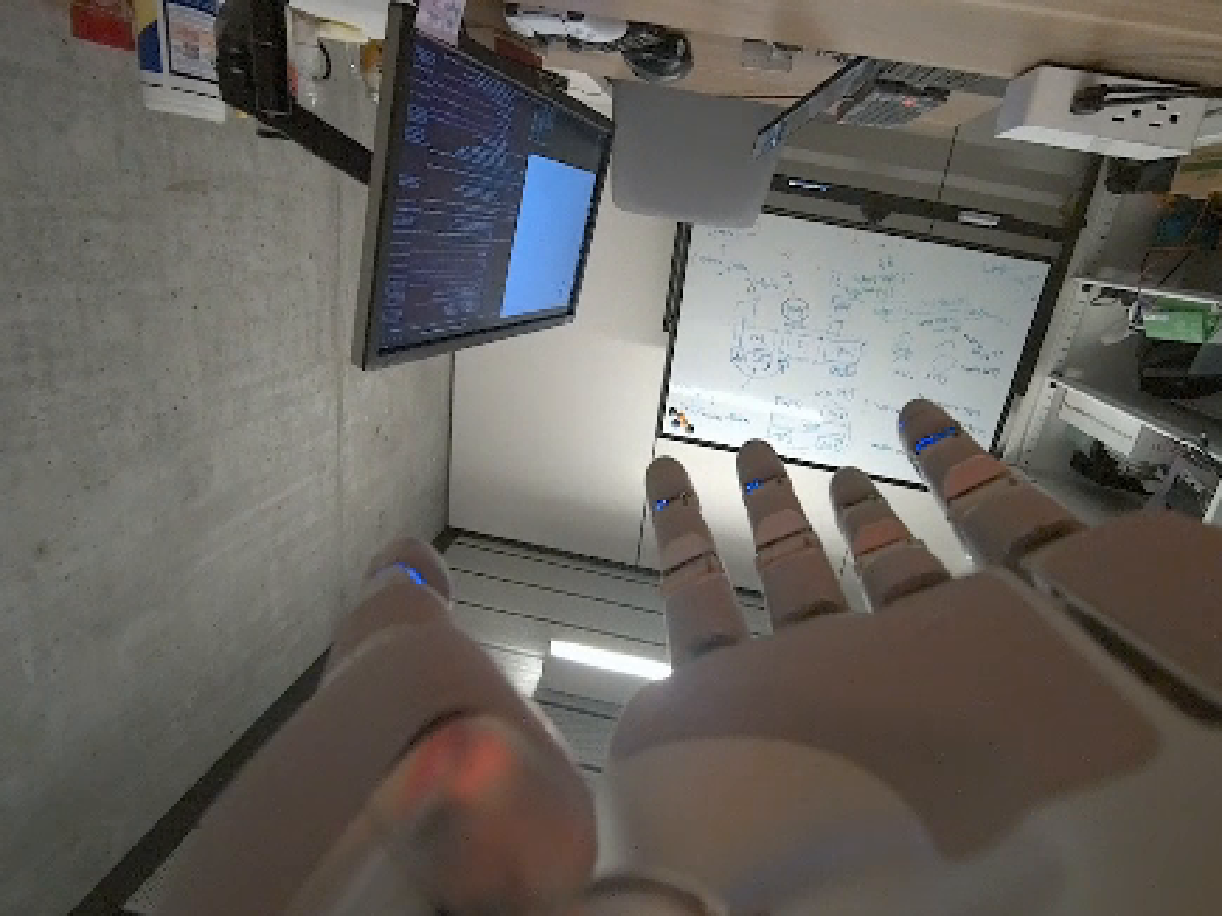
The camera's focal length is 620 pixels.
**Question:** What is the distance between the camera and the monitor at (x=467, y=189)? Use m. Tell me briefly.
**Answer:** Roughly 0.84 m from the viewpoint.

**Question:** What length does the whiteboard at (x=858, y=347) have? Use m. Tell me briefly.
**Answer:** 1.14 m.

